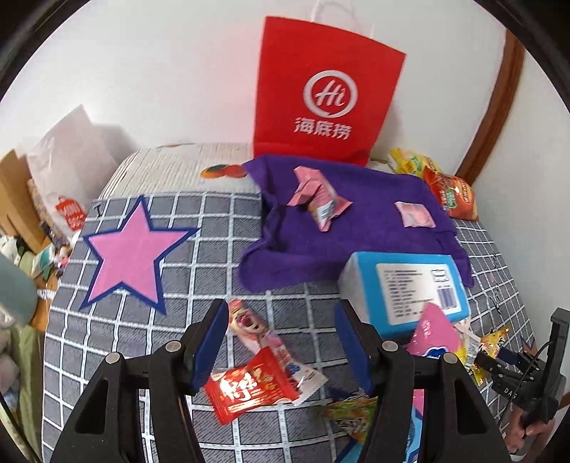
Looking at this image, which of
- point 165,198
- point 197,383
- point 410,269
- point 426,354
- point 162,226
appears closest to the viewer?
point 197,383

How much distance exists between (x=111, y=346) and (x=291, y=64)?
1.372 feet

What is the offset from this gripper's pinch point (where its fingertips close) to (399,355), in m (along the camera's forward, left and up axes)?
(-0.065, -0.044, -0.005)

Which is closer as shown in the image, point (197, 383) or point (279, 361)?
point (197, 383)

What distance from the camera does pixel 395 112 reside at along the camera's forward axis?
0.401 m

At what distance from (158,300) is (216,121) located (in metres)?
0.372

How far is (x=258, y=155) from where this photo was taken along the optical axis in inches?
14.22

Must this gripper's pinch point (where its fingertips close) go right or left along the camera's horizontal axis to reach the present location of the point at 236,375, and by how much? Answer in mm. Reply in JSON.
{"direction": "left", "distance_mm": 37}

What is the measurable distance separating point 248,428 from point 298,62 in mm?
435

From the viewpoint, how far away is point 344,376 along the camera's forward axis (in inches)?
7.27

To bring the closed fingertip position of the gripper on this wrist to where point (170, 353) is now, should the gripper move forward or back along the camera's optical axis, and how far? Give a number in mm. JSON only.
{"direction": "back", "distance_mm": 63}

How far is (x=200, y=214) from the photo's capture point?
0.285 m

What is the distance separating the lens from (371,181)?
1.210ft

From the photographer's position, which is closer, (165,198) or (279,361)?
(279,361)

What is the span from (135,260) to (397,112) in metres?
0.600

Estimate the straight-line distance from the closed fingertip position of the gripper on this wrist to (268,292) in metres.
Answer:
0.105

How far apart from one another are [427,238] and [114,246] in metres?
0.488

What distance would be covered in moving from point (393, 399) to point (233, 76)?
0.479 metres

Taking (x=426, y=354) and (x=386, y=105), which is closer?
(x=426, y=354)

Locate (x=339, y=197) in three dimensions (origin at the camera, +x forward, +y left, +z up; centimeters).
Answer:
(31.3, -8.6, 7.4)

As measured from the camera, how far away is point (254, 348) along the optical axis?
186mm

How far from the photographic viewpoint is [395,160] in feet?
1.452

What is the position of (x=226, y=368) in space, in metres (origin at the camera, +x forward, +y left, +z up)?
(0.177, 0.051, -0.112)

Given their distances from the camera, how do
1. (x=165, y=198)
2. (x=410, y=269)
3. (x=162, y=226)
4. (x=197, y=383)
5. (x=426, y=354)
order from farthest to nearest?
(x=165, y=198), (x=162, y=226), (x=410, y=269), (x=426, y=354), (x=197, y=383)

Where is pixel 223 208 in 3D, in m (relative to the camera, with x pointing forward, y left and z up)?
(0.297, 0.080, 0.054)

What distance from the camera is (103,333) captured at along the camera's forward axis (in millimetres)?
167

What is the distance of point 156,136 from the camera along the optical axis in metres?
0.386
